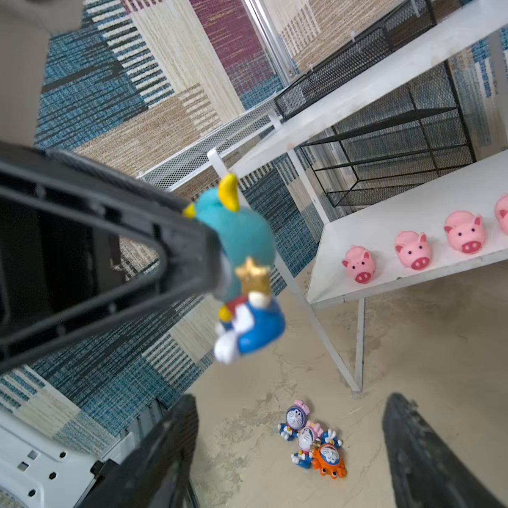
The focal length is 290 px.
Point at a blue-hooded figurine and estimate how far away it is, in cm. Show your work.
Location: (251, 318)
Opposite edges: (219, 183), (255, 349)
Apparent span = √((255 - 219)² + (349 - 183)²) = 170 px
True span ≈ 4.6 cm
Depth = focal length × true span / apparent span = 290 × 4.6 / 170 = 7.8 cm
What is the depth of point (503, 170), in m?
0.35
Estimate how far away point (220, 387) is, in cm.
58.5
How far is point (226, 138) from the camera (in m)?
0.69
